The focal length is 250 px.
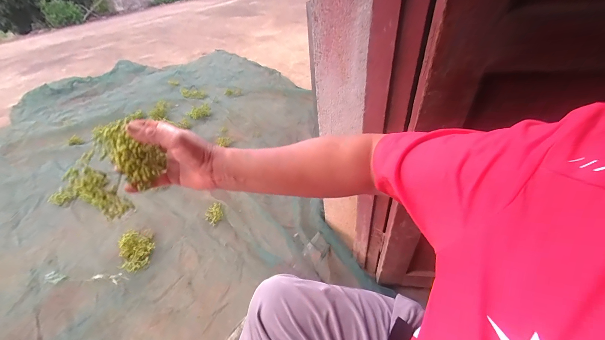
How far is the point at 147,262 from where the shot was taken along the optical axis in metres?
1.078

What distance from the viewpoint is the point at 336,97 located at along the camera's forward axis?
63.7 cm

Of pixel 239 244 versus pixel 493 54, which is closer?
pixel 493 54

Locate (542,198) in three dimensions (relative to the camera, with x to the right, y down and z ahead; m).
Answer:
(0.170, 0.020, 0.181)

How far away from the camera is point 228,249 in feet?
3.624

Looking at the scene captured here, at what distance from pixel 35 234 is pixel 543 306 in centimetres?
183.9

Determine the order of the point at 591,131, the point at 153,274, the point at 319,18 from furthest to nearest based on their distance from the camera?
the point at 153,274
the point at 319,18
the point at 591,131

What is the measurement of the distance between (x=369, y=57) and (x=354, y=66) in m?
0.083

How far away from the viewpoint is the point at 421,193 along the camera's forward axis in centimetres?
27.0

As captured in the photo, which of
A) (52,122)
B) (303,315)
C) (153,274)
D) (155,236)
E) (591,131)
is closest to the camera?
(591,131)

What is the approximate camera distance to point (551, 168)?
0.177 meters

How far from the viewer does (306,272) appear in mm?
911

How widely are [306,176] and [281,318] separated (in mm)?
290

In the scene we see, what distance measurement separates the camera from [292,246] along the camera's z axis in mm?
1037

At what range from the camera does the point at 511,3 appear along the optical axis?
33.7 cm

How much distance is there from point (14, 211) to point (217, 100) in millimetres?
1357

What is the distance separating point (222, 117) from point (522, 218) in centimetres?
189.9

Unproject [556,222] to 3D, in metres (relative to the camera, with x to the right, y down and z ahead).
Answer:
(0.173, 0.036, 0.173)

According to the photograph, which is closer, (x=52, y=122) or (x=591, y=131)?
(x=591, y=131)

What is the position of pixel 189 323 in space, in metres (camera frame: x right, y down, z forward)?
(-0.384, 0.523, 0.865)

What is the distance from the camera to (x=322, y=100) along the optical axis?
671mm

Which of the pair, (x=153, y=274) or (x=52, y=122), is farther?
(x=52, y=122)

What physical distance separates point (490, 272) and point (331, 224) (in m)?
0.806
